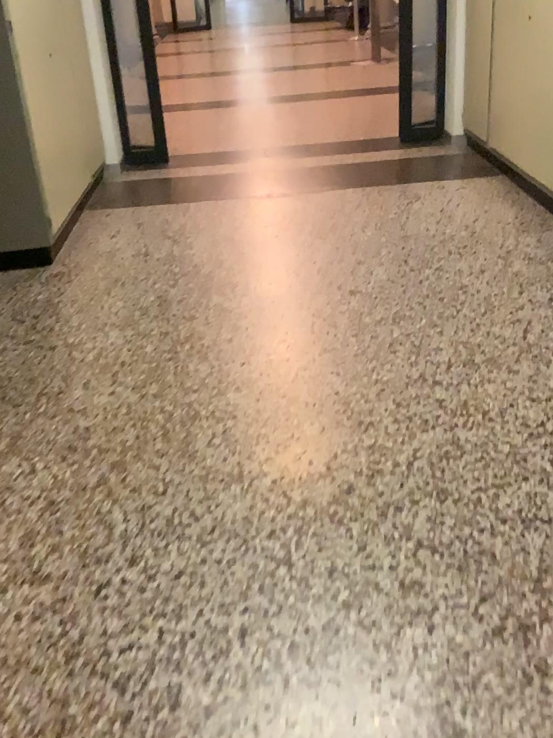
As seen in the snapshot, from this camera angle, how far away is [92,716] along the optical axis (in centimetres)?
170

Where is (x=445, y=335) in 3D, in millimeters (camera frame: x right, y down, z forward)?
(664, -132, 3274)

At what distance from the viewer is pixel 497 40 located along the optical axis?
4.97 m

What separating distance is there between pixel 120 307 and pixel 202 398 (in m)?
1.03

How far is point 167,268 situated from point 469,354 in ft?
5.80

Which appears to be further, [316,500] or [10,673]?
[316,500]

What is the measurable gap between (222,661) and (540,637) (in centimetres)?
70

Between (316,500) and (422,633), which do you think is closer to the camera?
(422,633)

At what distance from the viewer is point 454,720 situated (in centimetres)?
164

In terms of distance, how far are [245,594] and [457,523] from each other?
0.60 m

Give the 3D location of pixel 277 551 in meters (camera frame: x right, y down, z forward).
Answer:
(0.00, 0.47, 2.15)

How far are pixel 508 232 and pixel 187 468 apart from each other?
101 inches

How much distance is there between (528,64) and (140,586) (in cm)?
367

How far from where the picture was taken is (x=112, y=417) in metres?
2.85

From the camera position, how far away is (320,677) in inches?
69.2

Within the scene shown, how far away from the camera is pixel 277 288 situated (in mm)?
3884

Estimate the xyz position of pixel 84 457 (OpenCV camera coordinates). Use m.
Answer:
(-0.60, 0.28, 2.63)

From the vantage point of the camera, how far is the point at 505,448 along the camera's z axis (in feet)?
8.20

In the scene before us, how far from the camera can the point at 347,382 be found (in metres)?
2.97

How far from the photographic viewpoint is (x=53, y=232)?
4547mm
